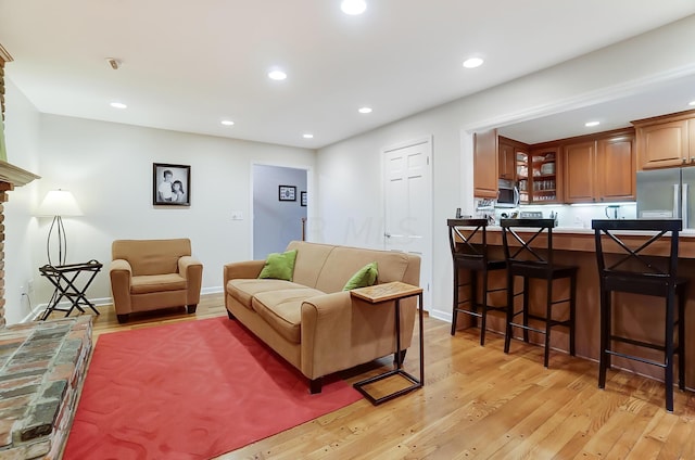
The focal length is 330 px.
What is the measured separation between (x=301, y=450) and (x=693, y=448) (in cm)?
190

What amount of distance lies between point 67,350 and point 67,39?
219 centimetres

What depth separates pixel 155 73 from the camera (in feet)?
9.81

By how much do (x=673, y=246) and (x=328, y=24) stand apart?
2.52m

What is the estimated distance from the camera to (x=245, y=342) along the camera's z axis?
119 inches

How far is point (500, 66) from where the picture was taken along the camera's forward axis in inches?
113

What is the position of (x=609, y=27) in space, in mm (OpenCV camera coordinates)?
(1814, -1401, 2305)

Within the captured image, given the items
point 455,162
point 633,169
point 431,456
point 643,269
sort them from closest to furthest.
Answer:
point 431,456
point 643,269
point 455,162
point 633,169

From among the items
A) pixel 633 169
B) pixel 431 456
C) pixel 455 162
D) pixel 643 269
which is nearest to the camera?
pixel 431 456

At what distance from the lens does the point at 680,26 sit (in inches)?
88.0

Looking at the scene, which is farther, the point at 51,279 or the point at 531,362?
the point at 51,279

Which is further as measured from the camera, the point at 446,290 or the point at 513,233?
the point at 446,290

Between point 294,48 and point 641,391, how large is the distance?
3.40 meters

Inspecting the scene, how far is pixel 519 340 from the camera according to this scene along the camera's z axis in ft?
10.2

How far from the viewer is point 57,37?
7.88 feet

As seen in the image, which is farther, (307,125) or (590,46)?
(307,125)

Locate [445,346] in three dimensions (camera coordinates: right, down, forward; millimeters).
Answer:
(877, 1042, 2975)

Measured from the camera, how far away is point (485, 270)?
300cm

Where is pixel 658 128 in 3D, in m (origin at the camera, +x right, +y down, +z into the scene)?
(3.86, -1.26, 4.13)

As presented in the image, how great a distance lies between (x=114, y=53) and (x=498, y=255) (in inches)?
150

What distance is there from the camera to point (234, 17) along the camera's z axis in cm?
218

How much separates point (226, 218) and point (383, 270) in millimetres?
3576

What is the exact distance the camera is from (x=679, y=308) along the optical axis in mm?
2188
